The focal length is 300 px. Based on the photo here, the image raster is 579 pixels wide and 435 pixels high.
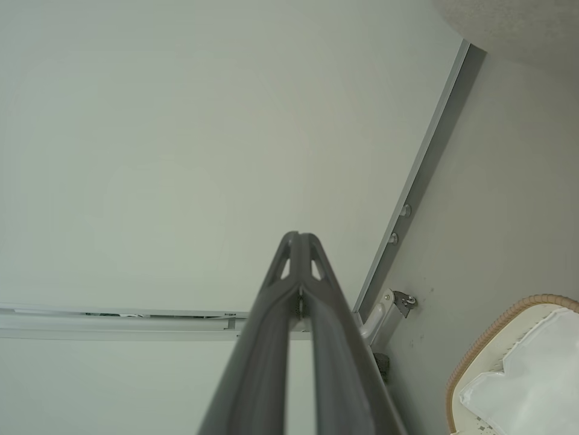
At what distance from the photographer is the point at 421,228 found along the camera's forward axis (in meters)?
0.787

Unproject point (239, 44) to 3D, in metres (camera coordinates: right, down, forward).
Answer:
(-0.093, -0.323, 0.547)

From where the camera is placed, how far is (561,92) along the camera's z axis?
0.452 metres

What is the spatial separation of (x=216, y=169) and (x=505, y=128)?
59.5cm

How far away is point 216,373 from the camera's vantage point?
0.727 meters

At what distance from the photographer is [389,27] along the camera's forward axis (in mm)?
552

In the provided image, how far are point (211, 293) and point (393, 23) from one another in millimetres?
796

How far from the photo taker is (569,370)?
0.368 m

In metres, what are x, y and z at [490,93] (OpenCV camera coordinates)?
(0.415, -0.256, 0.597)

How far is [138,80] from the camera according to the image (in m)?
0.558

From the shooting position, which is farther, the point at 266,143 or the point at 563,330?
the point at 266,143

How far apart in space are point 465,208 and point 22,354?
1061 millimetres

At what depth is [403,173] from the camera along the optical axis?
0.727 meters

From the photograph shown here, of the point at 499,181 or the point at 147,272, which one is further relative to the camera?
the point at 147,272

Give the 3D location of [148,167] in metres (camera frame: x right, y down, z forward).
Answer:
(-0.310, -0.109, 0.647)

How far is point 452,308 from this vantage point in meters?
0.655

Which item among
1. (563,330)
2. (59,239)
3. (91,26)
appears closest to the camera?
(563,330)

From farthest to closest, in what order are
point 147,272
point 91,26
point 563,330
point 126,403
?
1. point 147,272
2. point 126,403
3. point 91,26
4. point 563,330

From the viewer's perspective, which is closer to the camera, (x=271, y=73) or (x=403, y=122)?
(x=271, y=73)

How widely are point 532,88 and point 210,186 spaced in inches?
26.08

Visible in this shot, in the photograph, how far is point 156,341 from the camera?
762 mm

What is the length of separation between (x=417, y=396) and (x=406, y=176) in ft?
1.824

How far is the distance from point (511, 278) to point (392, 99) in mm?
416
